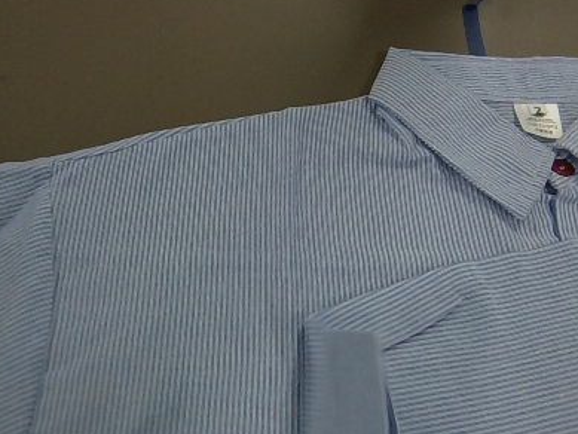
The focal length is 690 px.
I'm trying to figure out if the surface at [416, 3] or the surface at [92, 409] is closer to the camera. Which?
the surface at [92, 409]
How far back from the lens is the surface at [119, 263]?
12.8 inches
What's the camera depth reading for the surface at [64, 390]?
11.5 inches
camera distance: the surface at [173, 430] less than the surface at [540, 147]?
yes
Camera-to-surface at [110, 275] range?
12.7 inches
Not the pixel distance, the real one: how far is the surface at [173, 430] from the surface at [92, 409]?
1.4 inches
